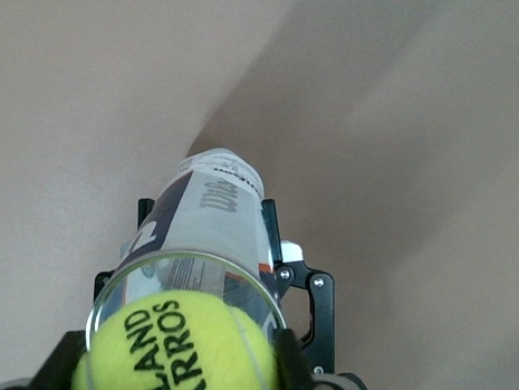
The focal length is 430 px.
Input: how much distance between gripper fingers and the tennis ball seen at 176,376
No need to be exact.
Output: The fingertips are 2 in from the tennis ball seen at 176,376.
